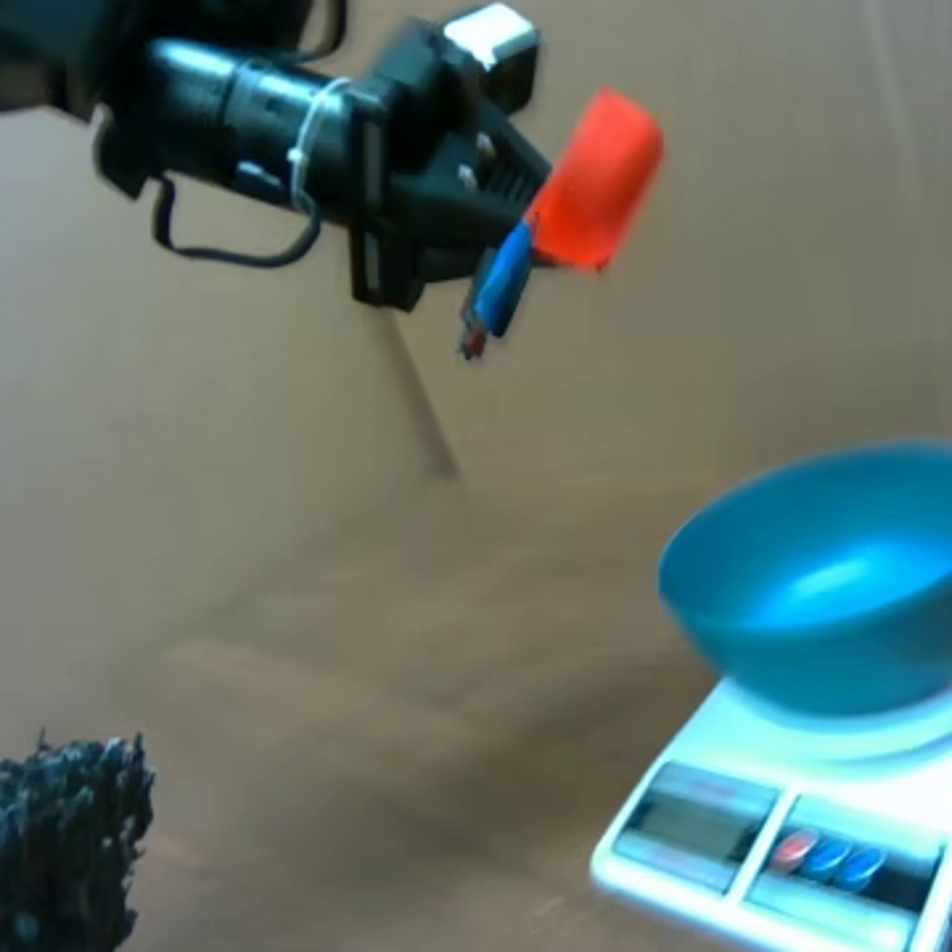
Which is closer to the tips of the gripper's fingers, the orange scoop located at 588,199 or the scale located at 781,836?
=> orange scoop
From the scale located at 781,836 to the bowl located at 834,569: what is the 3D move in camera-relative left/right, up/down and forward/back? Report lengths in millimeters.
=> right 58; up 96; forward 118
